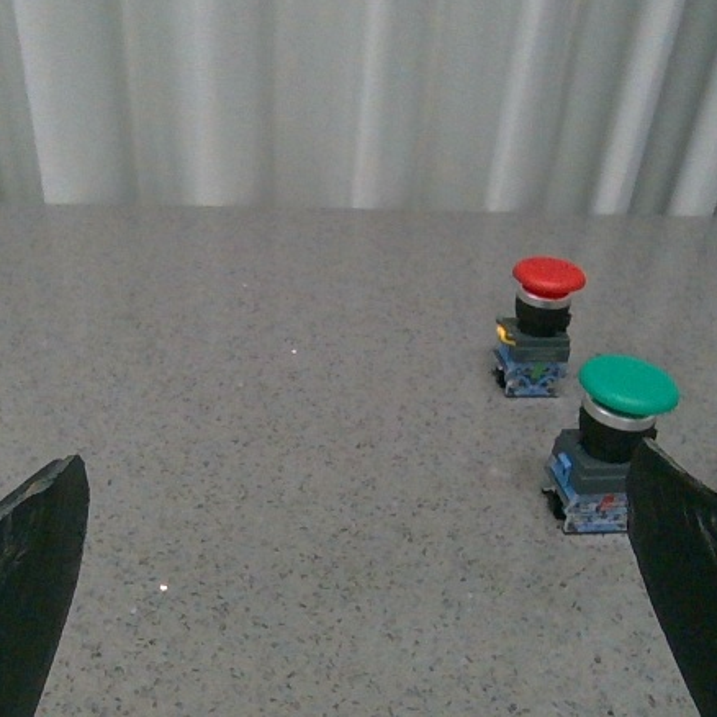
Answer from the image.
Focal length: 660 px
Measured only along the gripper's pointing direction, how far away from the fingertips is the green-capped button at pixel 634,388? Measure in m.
0.144 metres.

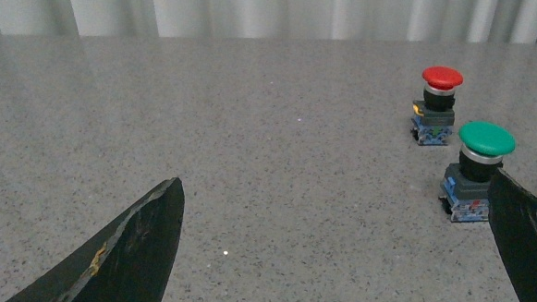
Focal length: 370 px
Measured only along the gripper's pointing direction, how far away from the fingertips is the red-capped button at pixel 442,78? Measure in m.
0.248 metres.

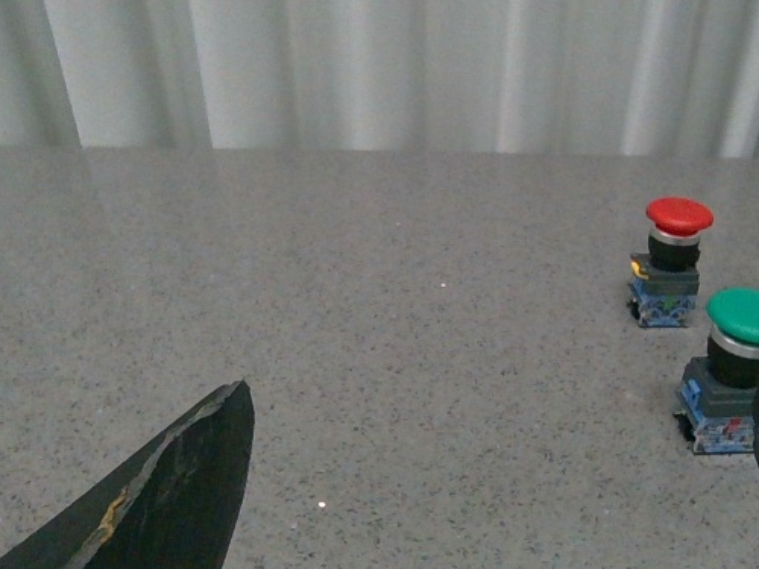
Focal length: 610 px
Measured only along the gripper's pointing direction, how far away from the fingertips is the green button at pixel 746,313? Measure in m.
0.148 metres.

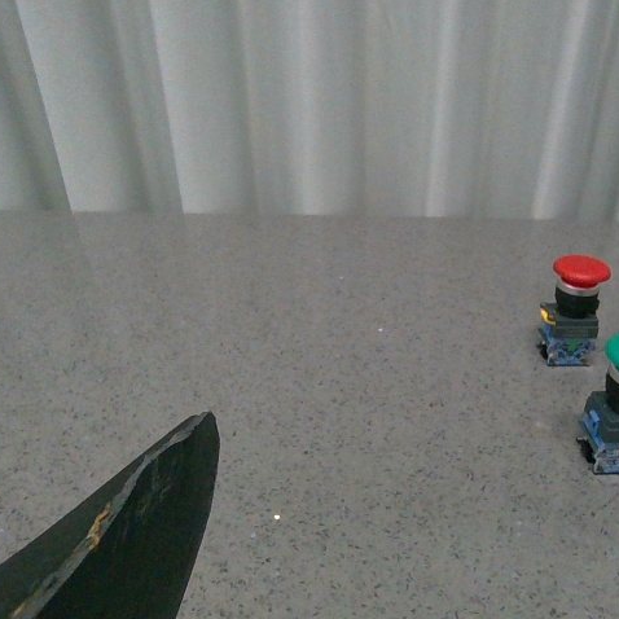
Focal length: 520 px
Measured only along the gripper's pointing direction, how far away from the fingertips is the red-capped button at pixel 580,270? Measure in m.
0.249 metres.

